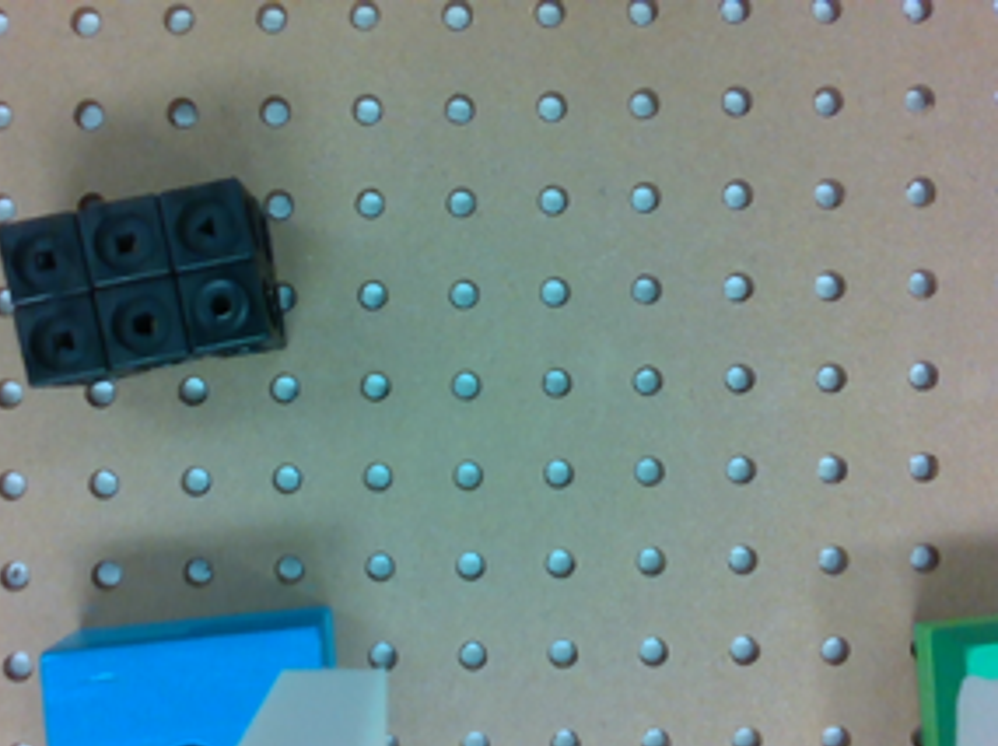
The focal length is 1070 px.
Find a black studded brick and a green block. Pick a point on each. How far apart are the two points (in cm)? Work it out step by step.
Black studded brick: at (138, 285), depth ~ 26.6 cm
Green block: at (940, 737), depth ~ 28.9 cm
Difference across the image ~ 23.9 cm
Depth difference = 28.9 - 26.6 = 2.3 cm
Straight-line distance = sqrt(difference across the image**2 + depth difference**2) = sqrt(23.9**2 + 2.3**2) = 24.0 cm
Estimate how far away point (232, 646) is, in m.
0.274
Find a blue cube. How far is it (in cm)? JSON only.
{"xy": [141, 726], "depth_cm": 27.4}
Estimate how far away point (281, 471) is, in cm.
29.6
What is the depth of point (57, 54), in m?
0.293
